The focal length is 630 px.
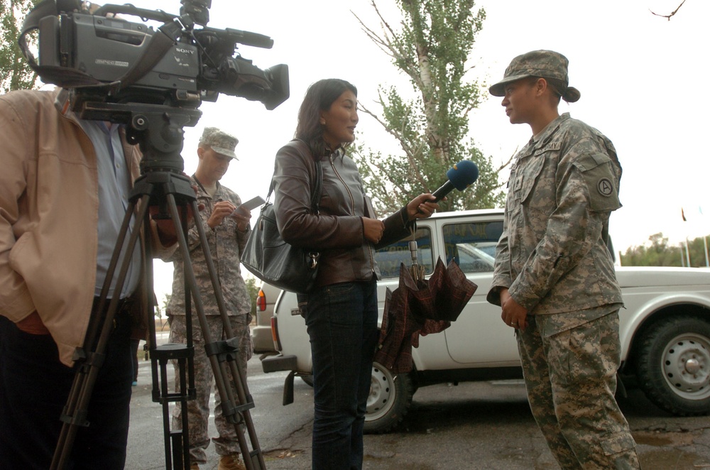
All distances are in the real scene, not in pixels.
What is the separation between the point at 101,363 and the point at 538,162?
196 cm

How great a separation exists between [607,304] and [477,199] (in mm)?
14114

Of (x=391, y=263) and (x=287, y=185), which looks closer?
(x=287, y=185)

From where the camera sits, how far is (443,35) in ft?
59.4

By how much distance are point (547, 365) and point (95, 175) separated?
198cm

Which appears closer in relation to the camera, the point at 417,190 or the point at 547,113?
the point at 547,113

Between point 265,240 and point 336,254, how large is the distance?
1.08 ft

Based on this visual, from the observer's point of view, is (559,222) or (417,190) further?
(417,190)

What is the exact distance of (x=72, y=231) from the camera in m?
1.86

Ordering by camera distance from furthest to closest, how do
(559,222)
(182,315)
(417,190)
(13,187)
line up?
1. (417,190)
2. (182,315)
3. (559,222)
4. (13,187)

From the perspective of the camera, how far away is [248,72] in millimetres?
2105

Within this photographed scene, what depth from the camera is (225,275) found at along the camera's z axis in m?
3.88

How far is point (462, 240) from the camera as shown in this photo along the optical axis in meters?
5.65

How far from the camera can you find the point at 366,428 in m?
5.20

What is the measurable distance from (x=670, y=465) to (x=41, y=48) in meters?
4.05

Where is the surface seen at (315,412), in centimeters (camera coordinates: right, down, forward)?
(-16, 74, 264)

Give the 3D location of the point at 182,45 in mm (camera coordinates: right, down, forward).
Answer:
(-529, -584, 1945)

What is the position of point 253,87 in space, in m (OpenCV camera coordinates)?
(-0.34, -0.50, 2.14)

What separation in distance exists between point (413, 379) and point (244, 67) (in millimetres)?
3814

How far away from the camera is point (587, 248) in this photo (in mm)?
2574

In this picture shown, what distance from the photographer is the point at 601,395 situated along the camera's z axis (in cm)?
249

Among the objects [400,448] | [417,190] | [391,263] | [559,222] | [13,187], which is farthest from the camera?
[417,190]

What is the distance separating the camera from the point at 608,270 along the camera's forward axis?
2.64 meters
